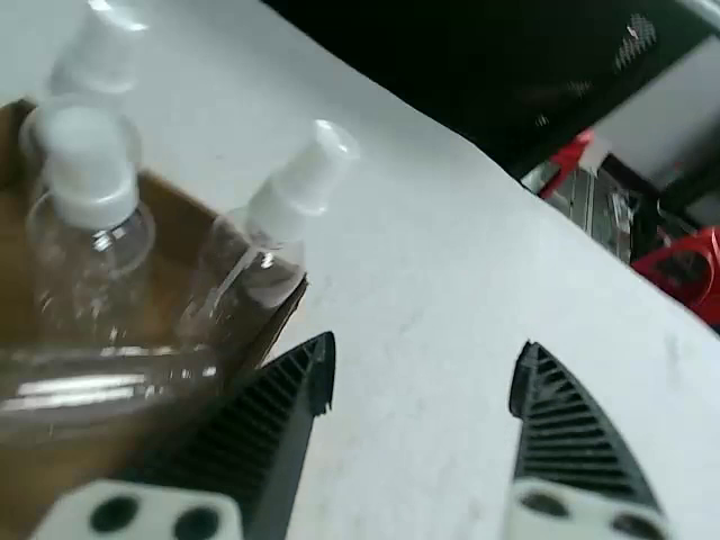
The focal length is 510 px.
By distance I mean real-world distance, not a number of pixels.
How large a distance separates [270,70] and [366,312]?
0.699 ft

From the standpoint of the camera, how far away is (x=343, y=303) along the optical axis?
316 mm

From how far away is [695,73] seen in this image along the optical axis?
163.9cm

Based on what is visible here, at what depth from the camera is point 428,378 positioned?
0.317m

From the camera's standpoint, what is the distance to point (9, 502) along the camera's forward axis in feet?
0.640

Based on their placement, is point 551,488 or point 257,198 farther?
point 257,198

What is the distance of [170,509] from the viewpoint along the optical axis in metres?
0.069

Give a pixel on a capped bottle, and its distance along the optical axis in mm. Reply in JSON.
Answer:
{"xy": [264, 249], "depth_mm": 181}

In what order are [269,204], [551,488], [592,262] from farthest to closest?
[592,262] → [269,204] → [551,488]

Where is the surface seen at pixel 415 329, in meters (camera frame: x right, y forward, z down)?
(0.030, 0.332, 0.038)

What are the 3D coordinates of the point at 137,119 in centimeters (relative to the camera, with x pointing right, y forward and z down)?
(-14.6, 31.9, -9.4)

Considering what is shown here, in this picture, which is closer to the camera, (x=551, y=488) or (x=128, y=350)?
(x=551, y=488)

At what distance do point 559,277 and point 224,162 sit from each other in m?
0.283

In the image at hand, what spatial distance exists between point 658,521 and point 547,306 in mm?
344

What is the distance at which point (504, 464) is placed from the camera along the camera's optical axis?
0.311m

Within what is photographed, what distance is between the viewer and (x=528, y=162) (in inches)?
20.78

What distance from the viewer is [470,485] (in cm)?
29.3
